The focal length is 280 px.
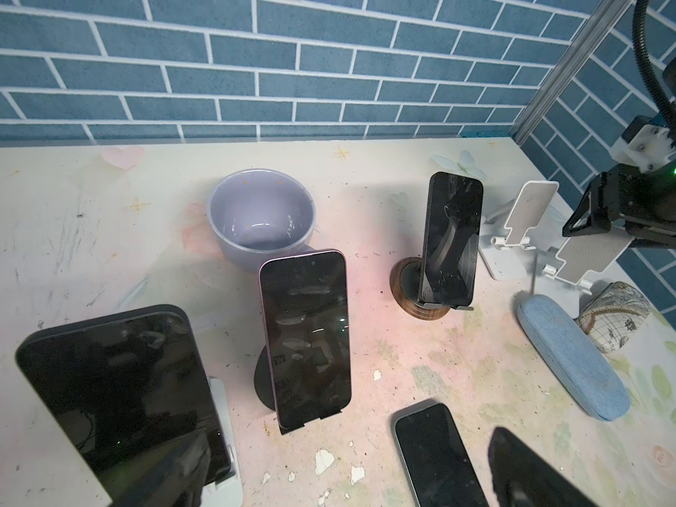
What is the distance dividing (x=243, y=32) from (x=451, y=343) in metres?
0.486

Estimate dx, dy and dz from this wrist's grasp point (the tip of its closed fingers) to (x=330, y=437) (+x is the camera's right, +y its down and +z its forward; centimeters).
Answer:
(-0.9, 11.8, 18.9)

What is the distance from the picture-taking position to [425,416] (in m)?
0.296

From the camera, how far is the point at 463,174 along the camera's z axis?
1.892ft

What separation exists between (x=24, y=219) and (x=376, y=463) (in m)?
0.479

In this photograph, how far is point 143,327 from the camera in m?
0.148

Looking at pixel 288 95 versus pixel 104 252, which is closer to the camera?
pixel 104 252

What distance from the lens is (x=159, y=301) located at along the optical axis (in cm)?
32.5

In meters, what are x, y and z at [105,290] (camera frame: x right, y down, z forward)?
(-0.258, 0.039, 0.322)

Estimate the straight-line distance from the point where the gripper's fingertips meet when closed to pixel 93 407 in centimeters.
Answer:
14.9

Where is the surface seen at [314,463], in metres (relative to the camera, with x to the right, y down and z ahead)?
(-0.022, 0.192, 0.264)

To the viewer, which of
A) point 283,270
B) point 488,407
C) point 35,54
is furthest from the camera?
point 35,54

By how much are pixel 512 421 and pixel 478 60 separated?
0.585 meters

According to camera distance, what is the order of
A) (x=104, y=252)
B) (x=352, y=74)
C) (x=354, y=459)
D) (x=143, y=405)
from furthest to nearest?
(x=352, y=74)
(x=104, y=252)
(x=354, y=459)
(x=143, y=405)

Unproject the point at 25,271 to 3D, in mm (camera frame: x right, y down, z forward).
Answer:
(-340, 18, 319)

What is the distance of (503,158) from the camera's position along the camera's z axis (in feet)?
2.111

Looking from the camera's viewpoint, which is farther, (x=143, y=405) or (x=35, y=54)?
(x=35, y=54)

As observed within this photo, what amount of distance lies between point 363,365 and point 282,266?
0.174 metres

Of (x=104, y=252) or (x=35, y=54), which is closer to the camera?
(x=104, y=252)

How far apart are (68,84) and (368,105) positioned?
17.54 inches

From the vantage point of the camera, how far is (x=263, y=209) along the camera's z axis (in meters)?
0.384

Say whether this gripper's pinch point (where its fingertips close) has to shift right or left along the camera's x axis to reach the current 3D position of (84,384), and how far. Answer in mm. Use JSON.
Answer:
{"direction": "left", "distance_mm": 133}

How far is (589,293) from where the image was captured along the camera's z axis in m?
0.460

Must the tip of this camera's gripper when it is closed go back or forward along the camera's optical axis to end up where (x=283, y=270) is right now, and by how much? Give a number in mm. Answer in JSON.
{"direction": "forward", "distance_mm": 126}

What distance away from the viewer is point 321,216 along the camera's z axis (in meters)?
0.440

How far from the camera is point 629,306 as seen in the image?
410 millimetres

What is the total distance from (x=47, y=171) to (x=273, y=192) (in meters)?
0.299
